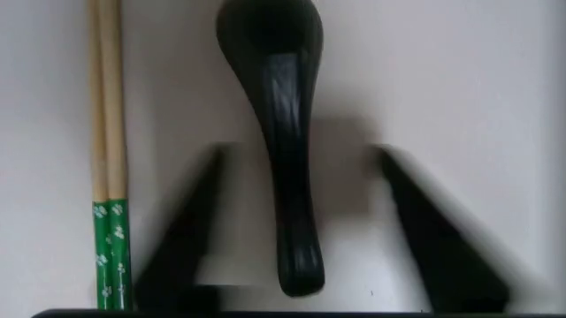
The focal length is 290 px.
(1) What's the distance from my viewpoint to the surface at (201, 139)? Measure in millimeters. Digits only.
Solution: 153
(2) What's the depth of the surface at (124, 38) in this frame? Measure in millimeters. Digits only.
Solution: 145
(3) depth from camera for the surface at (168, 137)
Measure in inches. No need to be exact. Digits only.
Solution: 6
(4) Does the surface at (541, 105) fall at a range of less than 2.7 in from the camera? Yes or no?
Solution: no
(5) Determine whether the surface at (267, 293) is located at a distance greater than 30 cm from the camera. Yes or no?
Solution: no
